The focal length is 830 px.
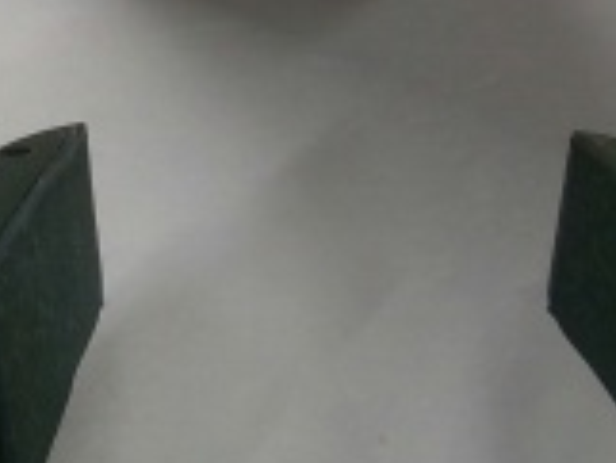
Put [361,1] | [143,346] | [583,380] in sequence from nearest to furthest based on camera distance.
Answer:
[143,346] → [583,380] → [361,1]

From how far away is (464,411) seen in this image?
13.4 cm

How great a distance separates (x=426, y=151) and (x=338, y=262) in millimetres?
32

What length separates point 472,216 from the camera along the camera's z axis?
6.04 inches

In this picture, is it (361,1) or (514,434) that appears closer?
(514,434)

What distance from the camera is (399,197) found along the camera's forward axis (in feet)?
0.49

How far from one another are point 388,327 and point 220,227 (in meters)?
0.03

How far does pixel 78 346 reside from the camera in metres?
0.09

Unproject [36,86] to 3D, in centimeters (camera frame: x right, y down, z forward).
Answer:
(-4.7, -2.5, 13.9)

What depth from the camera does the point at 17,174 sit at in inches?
3.33

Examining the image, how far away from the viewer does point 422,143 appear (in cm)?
15.8

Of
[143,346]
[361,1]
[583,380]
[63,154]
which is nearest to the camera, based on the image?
[63,154]

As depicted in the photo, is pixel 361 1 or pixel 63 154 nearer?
pixel 63 154

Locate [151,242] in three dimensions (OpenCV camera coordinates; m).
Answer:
(-0.025, 0.002, 0.131)

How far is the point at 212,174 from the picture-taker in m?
0.14

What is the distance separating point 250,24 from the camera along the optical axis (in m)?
0.16

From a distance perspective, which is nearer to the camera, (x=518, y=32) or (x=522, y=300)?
(x=522, y=300)

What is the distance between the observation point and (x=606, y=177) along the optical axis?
10.2cm

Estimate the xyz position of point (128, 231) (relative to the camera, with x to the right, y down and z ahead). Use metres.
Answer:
(-0.029, 0.000, 0.131)

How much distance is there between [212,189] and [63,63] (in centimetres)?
3.5

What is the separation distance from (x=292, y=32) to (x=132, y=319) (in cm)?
6.9
